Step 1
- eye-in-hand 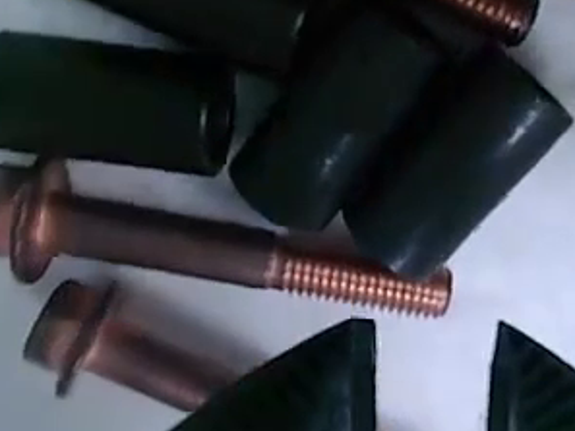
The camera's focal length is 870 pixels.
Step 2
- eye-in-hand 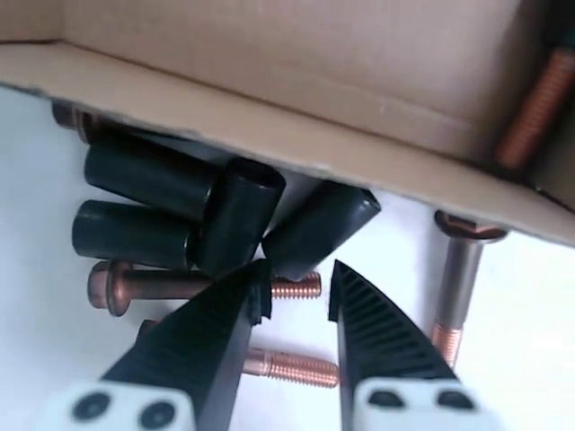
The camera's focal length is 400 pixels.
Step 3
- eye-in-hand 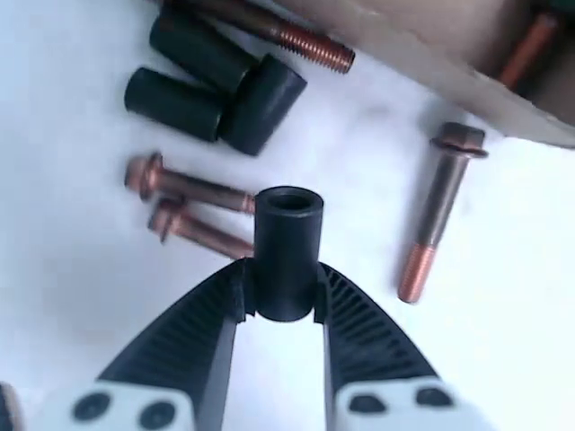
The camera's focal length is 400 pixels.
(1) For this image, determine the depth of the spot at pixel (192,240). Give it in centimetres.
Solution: 16.4 cm
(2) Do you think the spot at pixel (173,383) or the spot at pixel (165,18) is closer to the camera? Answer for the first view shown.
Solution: The spot at pixel (165,18)
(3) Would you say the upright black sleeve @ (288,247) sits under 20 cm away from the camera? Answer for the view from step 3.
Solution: Yes
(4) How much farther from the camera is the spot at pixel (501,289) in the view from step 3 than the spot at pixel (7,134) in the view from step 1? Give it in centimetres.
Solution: 2.7 cm
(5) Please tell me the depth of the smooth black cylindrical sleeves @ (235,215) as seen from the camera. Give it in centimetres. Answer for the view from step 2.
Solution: 11.7 cm
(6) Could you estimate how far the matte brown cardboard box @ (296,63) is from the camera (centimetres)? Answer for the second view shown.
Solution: 11.0 cm
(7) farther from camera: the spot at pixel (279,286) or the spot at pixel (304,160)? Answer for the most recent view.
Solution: The spot at pixel (304,160)
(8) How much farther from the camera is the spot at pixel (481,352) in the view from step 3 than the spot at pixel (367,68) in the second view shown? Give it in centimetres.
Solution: 6.7 cm
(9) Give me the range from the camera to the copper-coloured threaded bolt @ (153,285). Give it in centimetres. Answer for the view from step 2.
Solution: 13.9 cm
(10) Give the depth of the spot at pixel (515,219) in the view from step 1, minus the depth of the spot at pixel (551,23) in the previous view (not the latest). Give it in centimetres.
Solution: 4.0 cm
